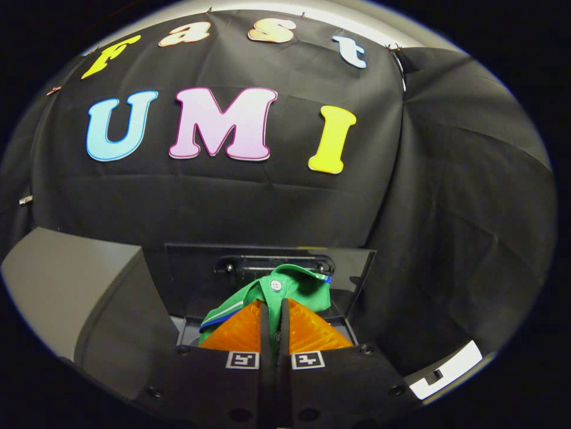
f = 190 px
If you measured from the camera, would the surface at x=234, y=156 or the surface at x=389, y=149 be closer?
surface at x=234, y=156
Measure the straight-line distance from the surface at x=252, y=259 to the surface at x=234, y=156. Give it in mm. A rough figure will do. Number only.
448
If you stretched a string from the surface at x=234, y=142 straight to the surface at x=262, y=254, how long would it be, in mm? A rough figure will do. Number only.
468
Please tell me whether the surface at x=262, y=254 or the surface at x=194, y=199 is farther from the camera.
surface at x=194, y=199
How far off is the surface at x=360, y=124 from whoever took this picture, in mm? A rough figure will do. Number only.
650
